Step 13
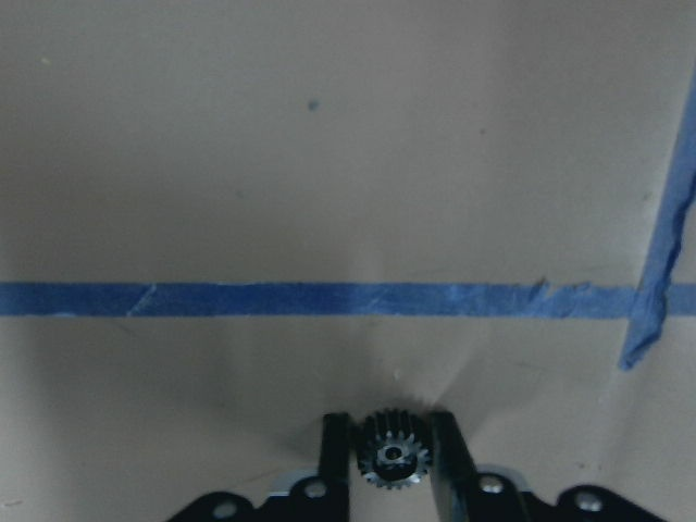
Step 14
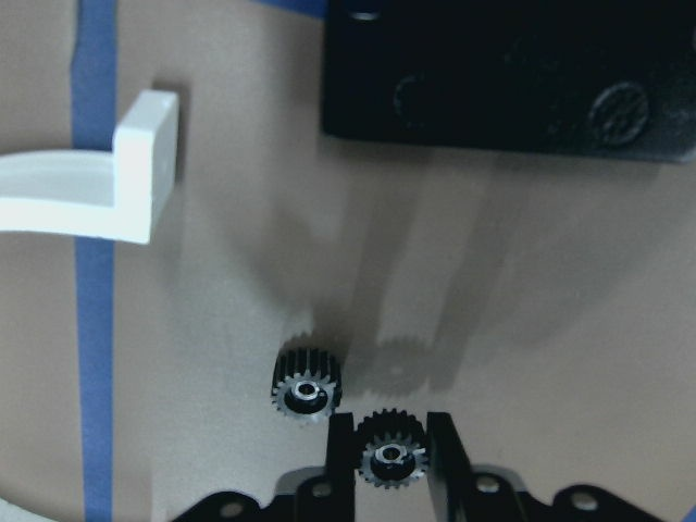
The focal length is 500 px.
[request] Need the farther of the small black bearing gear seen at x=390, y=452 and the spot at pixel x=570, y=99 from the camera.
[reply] My answer is the small black bearing gear seen at x=390, y=452.
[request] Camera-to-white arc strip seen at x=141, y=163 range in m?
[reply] Looks like 0.094 metres.
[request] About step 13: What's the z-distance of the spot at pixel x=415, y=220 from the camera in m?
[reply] It's roughly 0.129 metres from the lens.
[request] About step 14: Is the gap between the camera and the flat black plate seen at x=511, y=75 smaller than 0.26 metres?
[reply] Yes
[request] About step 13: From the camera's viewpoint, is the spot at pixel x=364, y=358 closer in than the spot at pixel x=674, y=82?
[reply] No
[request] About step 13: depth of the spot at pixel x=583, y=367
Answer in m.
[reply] That's 0.148 metres.
